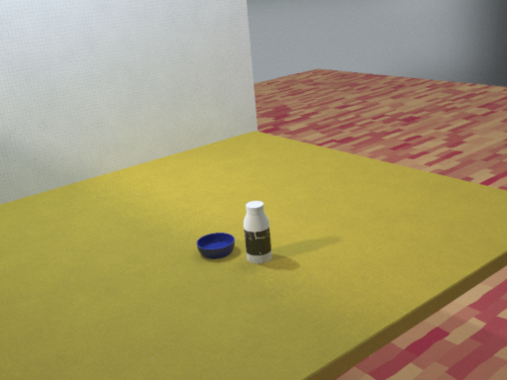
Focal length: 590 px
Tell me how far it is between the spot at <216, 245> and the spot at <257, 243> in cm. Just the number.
11
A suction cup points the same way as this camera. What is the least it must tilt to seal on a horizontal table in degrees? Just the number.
70
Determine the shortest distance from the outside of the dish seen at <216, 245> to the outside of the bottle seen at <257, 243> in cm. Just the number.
3
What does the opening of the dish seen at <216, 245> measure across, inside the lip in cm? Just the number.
7
